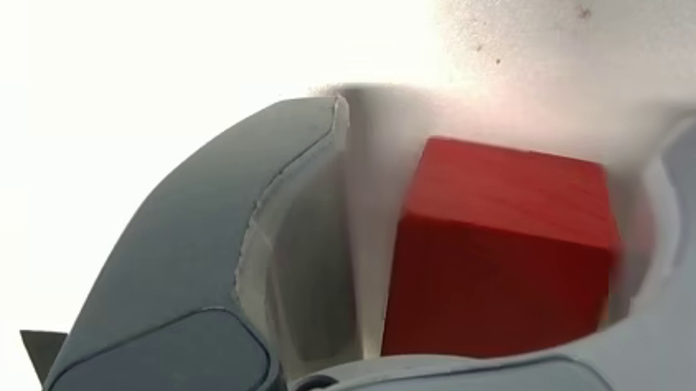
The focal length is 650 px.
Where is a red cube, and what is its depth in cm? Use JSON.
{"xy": [507, 240], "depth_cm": 11.7}
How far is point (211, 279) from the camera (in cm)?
7.9
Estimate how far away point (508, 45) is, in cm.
14.2
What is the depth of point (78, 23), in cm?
16.7
